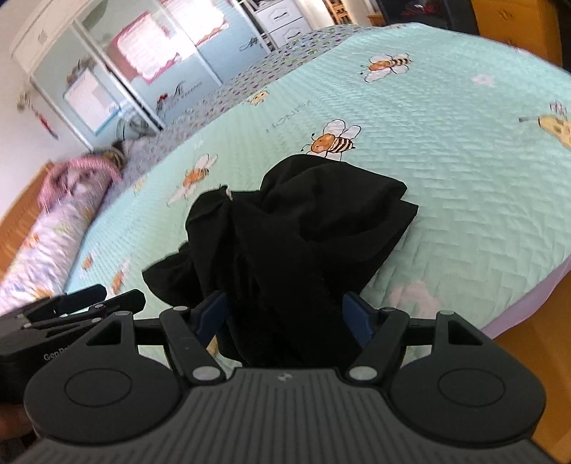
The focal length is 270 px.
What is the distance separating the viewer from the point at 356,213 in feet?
0.742

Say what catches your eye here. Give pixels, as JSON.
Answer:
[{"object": "black garment", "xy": [303, 228]}]

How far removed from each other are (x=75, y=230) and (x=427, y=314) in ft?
4.440

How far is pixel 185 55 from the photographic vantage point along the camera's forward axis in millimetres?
1877

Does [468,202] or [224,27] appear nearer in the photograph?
[468,202]

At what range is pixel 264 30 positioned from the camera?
187.0 cm

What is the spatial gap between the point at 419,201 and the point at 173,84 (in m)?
2.529

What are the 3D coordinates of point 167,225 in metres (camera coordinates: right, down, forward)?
(-0.273, -0.012, 0.553)

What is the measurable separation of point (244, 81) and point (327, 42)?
0.447 metres

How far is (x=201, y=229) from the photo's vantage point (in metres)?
0.207

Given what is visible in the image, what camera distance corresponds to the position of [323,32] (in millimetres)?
1105

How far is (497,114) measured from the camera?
0.873ft

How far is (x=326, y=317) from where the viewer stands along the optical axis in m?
0.164

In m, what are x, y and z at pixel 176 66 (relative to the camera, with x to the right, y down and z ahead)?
(-1.028, -1.510, 1.917)

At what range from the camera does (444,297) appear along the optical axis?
192 mm

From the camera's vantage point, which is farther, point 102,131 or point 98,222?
point 102,131

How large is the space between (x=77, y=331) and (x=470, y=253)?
0.987 ft

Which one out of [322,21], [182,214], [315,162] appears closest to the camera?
[315,162]
